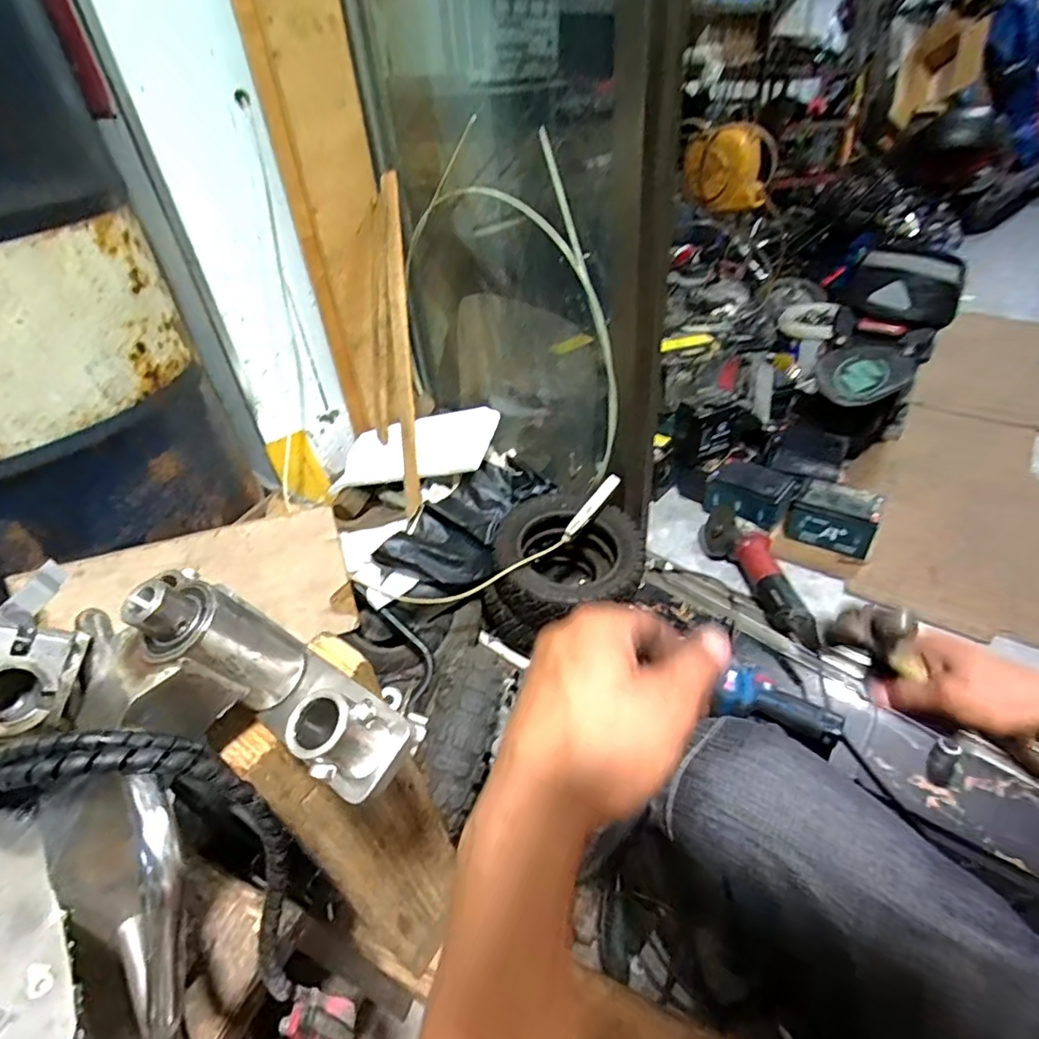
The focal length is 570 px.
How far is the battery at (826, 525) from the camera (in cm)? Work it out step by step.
Opposite edges: (790, 503), (877, 531)
Real span ≈ 18.5 cm
Span in pixels = sqrt((877 - 790)^2 + (531 - 503)^2) = 91 px
Depth = focal length * real span / span in pixels = 570 * 18.5 / 91 = 115.9 cm
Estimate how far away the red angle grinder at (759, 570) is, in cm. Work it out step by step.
Opposite edges: (708, 517), (821, 642)
Real span ≈ 31.2 cm
Span in pixels = sqrt((821 - 708)^2 + (642 - 517)^2) = 169 px
Depth = focal length * real span / span in pixels = 570 * 31.2 / 169 = 105.2 cm
